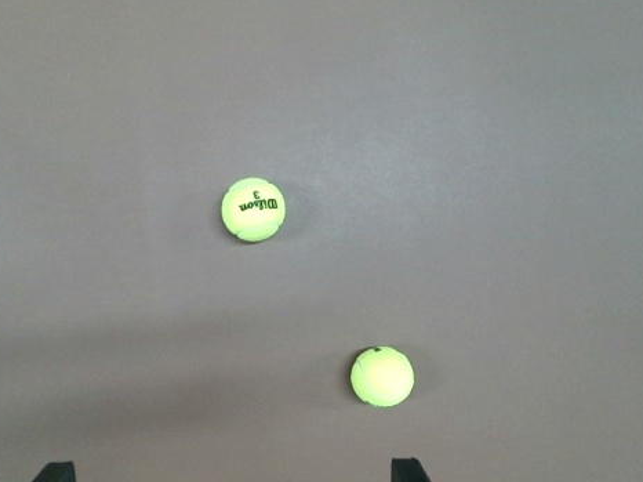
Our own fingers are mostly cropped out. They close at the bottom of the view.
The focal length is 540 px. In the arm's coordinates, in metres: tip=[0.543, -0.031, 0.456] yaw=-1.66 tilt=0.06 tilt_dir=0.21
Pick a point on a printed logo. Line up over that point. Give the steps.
Printed logo: pixel (254, 210)
Spot straight below the gripper: (264, 303)
Error right in the picture ≈ -0.007 m
Error up in the picture ≈ 0.103 m
Picture right, in the arm's axes = (cos(yaw), sin(yaw)) = (cos(-1.66), sin(-1.66)) = (-0.089, -0.996)
Picture up, in the arm's axes = (-sin(yaw), cos(yaw)) = (0.996, -0.089)
Move = error right · picture right + error up · picture up = -0.007 · (-0.089, -0.996) + 0.103 · (0.996, -0.089) = (0.103, -0.002) m
New position = tip + move = (0.543, -0.031) + (0.103, -0.002) = (0.646, -0.033) m
Length of the move = √(0.103² + (-0.002)²) = 0.103 m
Lined up before moving (within 0.02 m)? 0.103 ≥ 0.02, so no
